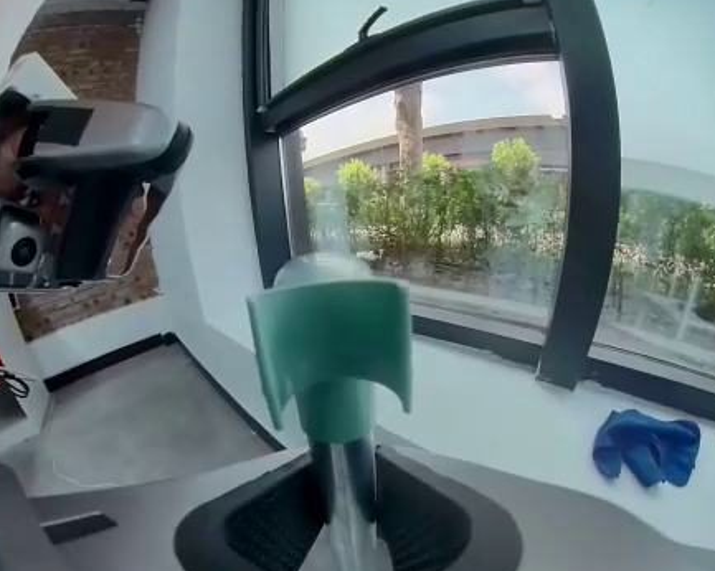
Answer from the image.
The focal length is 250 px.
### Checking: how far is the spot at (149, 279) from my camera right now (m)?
1.499 metres.

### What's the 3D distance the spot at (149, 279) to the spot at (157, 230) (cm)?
59.9 centimetres.

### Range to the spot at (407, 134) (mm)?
589 millimetres.

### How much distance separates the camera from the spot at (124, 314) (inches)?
53.4 inches.

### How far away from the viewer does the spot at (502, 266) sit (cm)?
52.0 centimetres.

